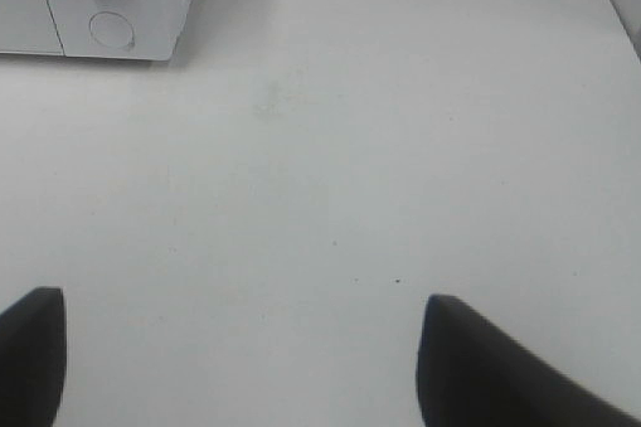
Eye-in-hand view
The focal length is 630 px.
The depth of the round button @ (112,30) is 51.1 centimetres.
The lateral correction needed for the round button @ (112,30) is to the left.
